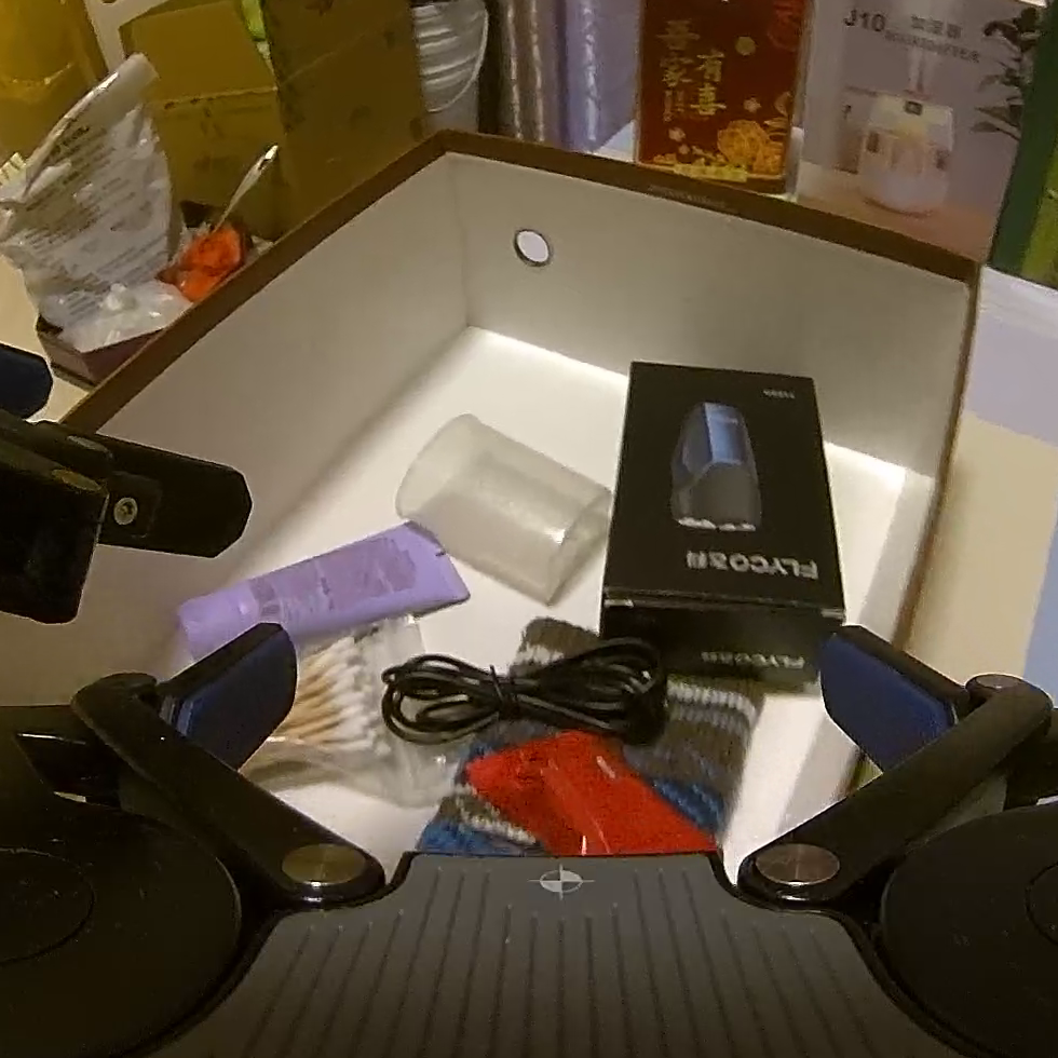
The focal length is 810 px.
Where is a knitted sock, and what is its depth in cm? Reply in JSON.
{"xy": [696, 756], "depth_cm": 23.7}
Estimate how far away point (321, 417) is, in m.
0.341
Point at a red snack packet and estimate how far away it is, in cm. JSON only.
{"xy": [720, 15], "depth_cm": 43.4}
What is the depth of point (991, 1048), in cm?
3.4
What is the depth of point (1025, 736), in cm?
7.3
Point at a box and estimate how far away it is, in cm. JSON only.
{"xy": [720, 566], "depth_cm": 24.9}
